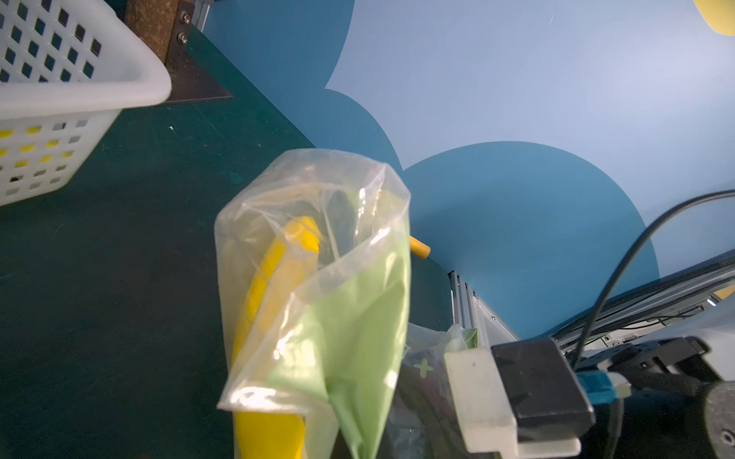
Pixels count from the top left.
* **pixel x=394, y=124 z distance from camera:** 46.4cm
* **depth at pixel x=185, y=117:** 29.0cm
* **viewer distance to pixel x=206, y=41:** 41.5cm
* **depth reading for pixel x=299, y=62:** 45.3cm
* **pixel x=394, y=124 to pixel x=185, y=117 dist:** 31.6cm
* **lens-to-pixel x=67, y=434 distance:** 12.2cm
